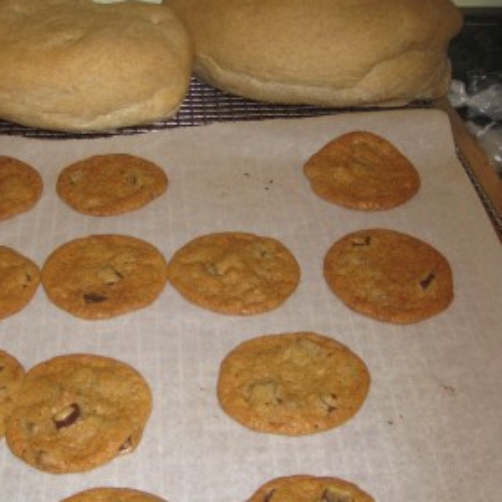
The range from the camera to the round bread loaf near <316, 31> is 39.5 inches.
